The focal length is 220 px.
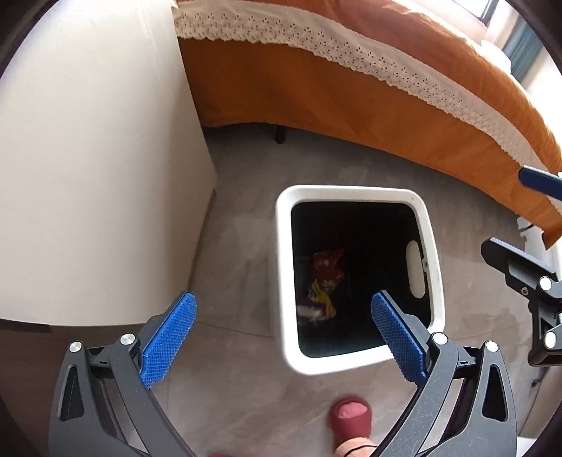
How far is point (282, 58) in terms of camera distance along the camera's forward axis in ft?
0.991

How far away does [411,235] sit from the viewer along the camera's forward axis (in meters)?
0.272

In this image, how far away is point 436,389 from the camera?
38 mm

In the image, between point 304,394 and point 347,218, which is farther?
point 304,394

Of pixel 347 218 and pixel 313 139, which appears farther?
pixel 313 139

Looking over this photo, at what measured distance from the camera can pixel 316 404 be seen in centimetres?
41.3

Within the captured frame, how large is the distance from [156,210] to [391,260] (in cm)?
36.7

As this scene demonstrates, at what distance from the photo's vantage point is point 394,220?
11.98 inches

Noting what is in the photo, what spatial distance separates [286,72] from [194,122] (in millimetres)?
204

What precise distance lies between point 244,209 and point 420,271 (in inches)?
17.18

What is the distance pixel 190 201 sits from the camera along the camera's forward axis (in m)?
0.364

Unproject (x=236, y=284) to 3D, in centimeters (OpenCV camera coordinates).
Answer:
(-10.7, 11.7, 49.7)

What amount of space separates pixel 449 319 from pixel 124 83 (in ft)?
2.865

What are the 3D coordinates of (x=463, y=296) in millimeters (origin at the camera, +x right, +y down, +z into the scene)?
(616, 207, 520)

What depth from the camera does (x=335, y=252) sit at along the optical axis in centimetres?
45.8

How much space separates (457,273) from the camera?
54.5 cm

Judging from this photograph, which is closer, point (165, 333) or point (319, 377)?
point (165, 333)

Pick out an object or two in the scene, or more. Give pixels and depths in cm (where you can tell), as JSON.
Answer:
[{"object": "grey floor", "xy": [239, 246], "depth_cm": 52.6}, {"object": "white cabinet", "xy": [98, 158]}]
